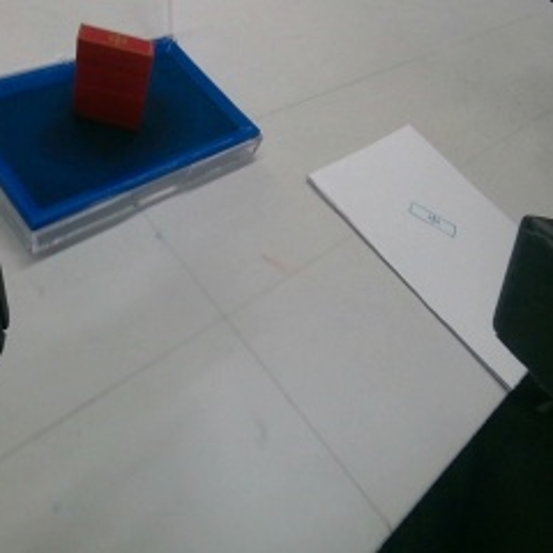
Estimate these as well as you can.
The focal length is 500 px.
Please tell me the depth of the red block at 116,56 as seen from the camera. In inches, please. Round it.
8 inches

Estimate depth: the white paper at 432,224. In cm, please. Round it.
29 centimetres

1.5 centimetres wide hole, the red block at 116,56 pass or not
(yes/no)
no

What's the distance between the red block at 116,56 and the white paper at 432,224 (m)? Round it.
0.20 metres

